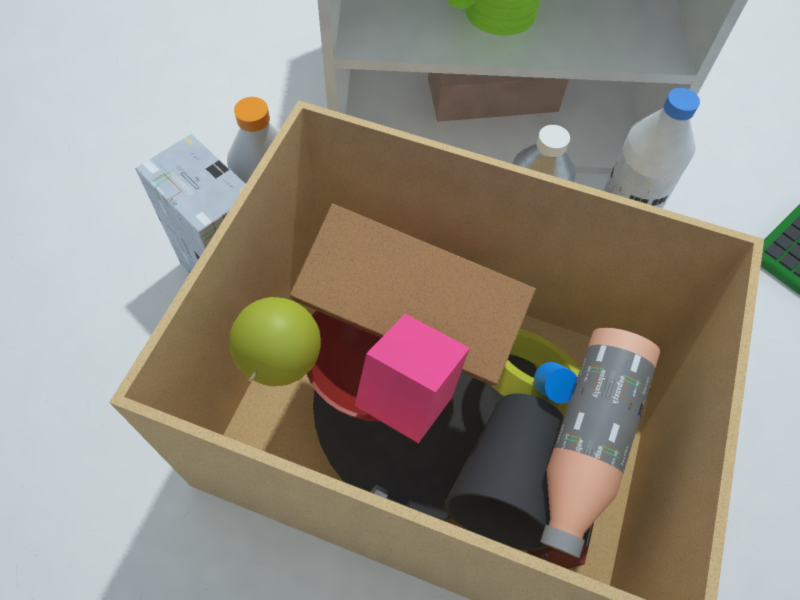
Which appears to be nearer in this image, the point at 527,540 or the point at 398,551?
the point at 398,551

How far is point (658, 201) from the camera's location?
729 millimetres

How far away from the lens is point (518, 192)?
0.58 m

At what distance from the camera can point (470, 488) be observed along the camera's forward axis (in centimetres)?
53.0

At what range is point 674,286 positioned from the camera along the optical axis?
608 mm

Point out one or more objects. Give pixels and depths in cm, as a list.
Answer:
- bottle [597,434]: 50.7 cm
- cylinder [555,382]: 56.8 cm

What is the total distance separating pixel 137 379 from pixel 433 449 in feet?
0.99

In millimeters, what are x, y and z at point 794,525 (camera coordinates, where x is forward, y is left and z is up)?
(639, -372, -213)

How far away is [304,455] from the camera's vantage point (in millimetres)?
658

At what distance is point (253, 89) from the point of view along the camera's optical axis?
90.3cm

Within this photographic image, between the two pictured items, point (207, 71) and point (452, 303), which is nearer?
point (452, 303)

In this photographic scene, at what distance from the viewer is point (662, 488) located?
550 mm

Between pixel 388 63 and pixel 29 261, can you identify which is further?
pixel 29 261

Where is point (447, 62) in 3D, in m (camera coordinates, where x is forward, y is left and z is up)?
(0.707, -0.050, 0.248)

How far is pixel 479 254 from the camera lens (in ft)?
2.22

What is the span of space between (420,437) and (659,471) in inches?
8.90

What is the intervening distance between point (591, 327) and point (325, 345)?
296 mm

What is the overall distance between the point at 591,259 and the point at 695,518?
24.6cm
